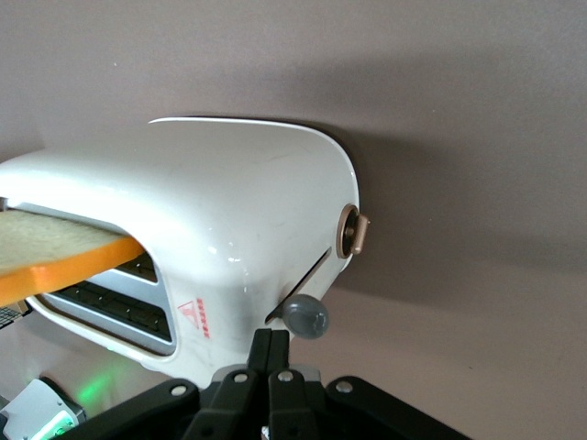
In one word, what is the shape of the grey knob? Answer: Round
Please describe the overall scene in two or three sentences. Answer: A glossy white toaster with a copper-coloured dial and a grey lever knob stands on a plain greyish-brown surface. A slice of bread with an orange edge is at its slots, and the toaster casts a shadow to the right. Black gripper parts appear at the bottom, and a device casting a green glow is visible in the lower left corner.
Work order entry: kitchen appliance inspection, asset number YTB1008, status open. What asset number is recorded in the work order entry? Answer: The recorded asset number is YTB1008.
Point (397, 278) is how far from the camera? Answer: 30.1 cm
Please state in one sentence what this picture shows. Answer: The picture shows a white toaster on a plain surface, with a slice of bread that has an orange edge over its slots and a black gripper in the foreground.
